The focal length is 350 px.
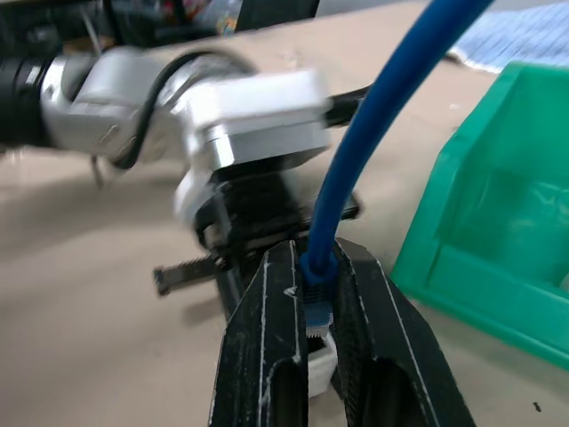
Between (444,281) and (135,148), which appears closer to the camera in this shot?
(444,281)

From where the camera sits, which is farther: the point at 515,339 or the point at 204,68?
the point at 204,68

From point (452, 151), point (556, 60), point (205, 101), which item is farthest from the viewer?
point (556, 60)

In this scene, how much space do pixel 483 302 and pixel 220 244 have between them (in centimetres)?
10.9

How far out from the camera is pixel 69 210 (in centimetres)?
24.8

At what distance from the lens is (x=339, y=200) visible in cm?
6.6

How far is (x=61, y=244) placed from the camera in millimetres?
223

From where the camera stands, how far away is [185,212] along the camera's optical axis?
15.5cm

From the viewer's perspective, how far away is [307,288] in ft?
0.268

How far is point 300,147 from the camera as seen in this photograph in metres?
0.124

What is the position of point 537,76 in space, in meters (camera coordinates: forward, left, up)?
(0.206, -0.153, 0.081)

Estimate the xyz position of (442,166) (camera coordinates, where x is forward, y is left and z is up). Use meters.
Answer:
(0.156, -0.073, 0.021)

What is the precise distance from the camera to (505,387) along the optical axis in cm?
14.1

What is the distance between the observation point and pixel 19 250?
0.221m

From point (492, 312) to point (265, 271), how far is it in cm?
11.1

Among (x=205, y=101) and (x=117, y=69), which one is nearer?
(x=205, y=101)

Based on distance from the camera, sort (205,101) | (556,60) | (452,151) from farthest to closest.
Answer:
(556,60) > (452,151) > (205,101)

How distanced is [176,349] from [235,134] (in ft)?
0.353

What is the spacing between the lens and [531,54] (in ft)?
1.285

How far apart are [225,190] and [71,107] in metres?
0.117

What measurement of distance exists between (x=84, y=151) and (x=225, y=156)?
0.135 metres

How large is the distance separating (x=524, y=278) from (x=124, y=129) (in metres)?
0.206

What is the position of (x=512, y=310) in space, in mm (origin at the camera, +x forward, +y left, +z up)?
(135, -91, -38)
